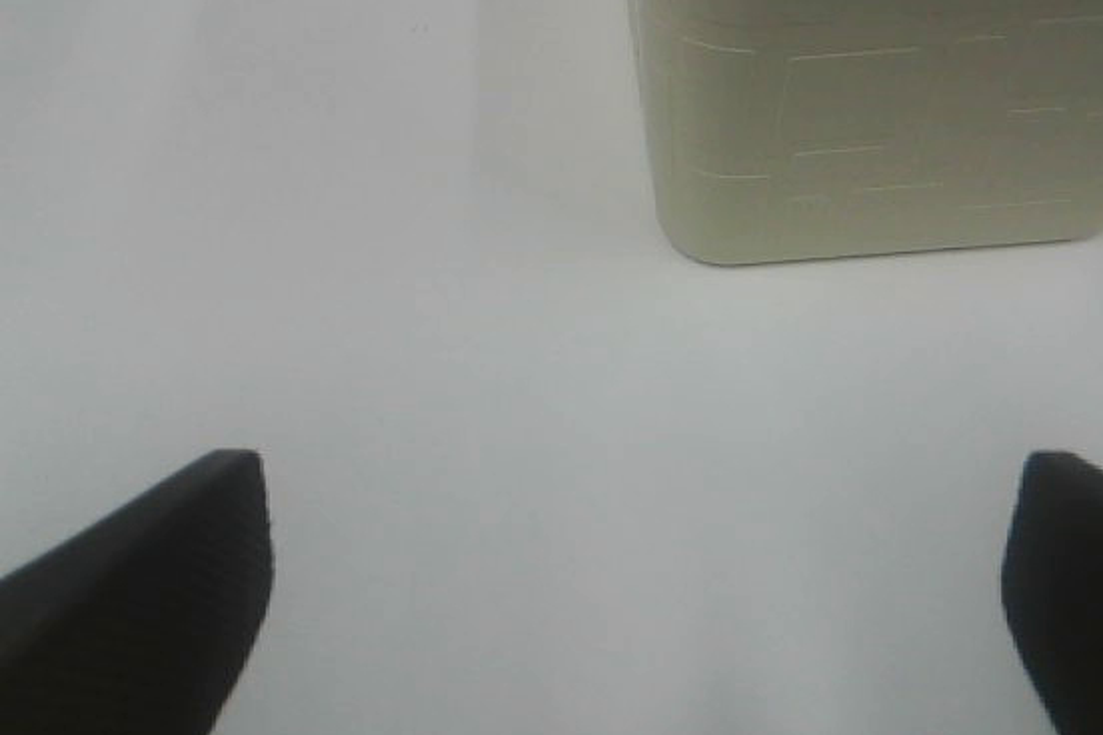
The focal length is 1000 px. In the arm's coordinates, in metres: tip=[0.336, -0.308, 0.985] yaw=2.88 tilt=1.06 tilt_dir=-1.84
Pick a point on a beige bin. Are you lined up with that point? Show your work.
Beige bin: at (900, 60)
Spot straight below the gripper: below the picture
Error right in the picture ≈ 0.099 m
Error up in the picture ≈ 0.227 m
Picture right, in the arm's axes = (cos(yaw), sin(yaw)) = (cos(2.88), sin(2.88)) = (-0.966, 0.259)
Picture up, in the arm's axes = (-sin(yaw), cos(yaw)) = (-0.259, -0.966)
Move = error right × picture right + error up × picture up = 0.099 × (-0.966, 0.259) + 0.227 × (-0.259, -0.966) = (-0.154, -0.194) m
New position = tip + move = (0.336, -0.308) + (-0.154, -0.194) = (0.182, -0.502) m
Length of the move = √((-0.154)² + (-0.194)²) = 0.248 m
Lined up (within 0.02 m)? 0.248 ≥ 0.02, so no
